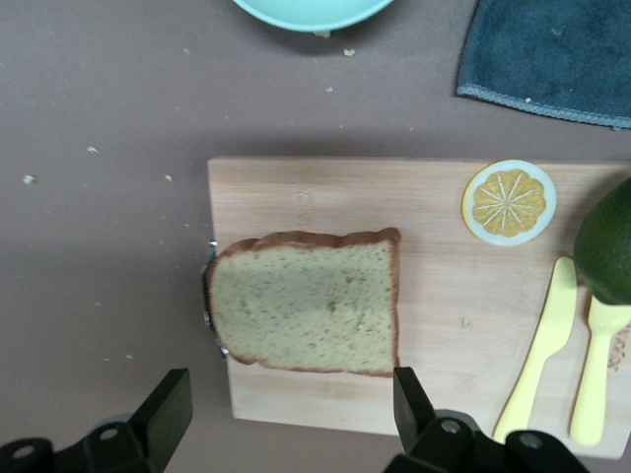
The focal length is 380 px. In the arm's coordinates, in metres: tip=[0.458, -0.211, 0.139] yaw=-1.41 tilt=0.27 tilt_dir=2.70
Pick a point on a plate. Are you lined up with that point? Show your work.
Plate: at (299, 15)
Where the gripper would land: (324, 269)
Gap right in the picture ≈ -0.014 m
Gap up in the picture ≈ 0.160 m
Picture right, in the arm's axes = (cos(yaw), sin(yaw)) = (cos(-1.41), sin(-1.41)) = (0.160, -0.987)
Picture up, in the arm's axes = (-sin(yaw), cos(yaw)) = (0.987, 0.160)
Move = gap right · picture right + gap up · picture up = -0.014 · (0.160, -0.987) + 0.160 · (0.987, 0.160) = (0.156, 0.039) m
Target = tip + move = (0.458, -0.211) + (0.156, 0.039) = (0.614, -0.172) m
Distance to move = √(0.156² + 0.039²) = 0.161 m
Lined up (within 0.02 m)? 0.161 ≥ 0.02, so no
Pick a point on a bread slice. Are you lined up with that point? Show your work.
Bread slice: at (303, 301)
Where the gripper would land: (324, 269)
Gap right in the picture ≈ -0.016 m
Gap up in the picture ≈ -0.027 m
Picture right, in the arm's axes = (cos(yaw), sin(yaw)) = (cos(-1.41), sin(-1.41)) = (0.160, -0.987)
Picture up, in the arm's axes = (-sin(yaw), cos(yaw)) = (0.987, 0.160)
Move = gap right · picture right + gap up · picture up = -0.016 · (0.160, -0.987) + (-0.027) · (0.987, 0.160) = (-0.029, 0.011) m
Target = tip + move = (0.458, -0.211) + (-0.029, 0.011) = (0.429, -0.200) m
Distance to move = √((-0.029)² + 0.011²) = 0.031 m
Lined up (within 0.02 m)? 0.031 ≥ 0.02, so no
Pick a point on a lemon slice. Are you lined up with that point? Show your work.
Lemon slice: at (509, 201)
Where the gripper would land: (324, 269)
Gap right in the picture ≈ 0.121 m
Gap up in the picture ≈ 0.049 m
Picture right, in the arm's axes = (cos(yaw), sin(yaw)) = (cos(-1.41), sin(-1.41)) = (0.160, -0.987)
Picture up, in the arm's axes = (-sin(yaw), cos(yaw)) = (0.987, 0.160)
Move = gap right · picture right + gap up · picture up = 0.121 · (0.160, -0.987) + 0.049 · (0.987, 0.160) = (0.068, -0.112) m
Target = tip + move = (0.458, -0.211) + (0.068, -0.112) = (0.526, -0.323) m
Distance to move = √(0.068² + (-0.112)²) = 0.131 m
Lined up (within 0.02 m)? 0.131 ≥ 0.02, so no
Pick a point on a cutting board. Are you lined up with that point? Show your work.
Cutting board: at (471, 296)
Where the gripper would land: (324, 269)
Gap right in the picture ≈ 0.107 m
Gap up in the picture ≈ -0.023 m
Picture right, in the arm's axes = (cos(yaw), sin(yaw)) = (cos(-1.41), sin(-1.41)) = (0.160, -0.987)
Picture up, in the arm's axes = (-sin(yaw), cos(yaw)) = (0.987, 0.160)
Move = gap right · picture right + gap up · picture up = 0.107 · (0.160, -0.987) + (-0.023) · (0.987, 0.160) = (-0.006, -0.109) m
Target = tip + move = (0.458, -0.211) + (-0.006, -0.109) = (0.452, -0.320) m
Distance to move = √((-0.006)² + (-0.109)²) = 0.109 m
Lined up (within 0.02 m)? 0.109 ≥ 0.02, so no
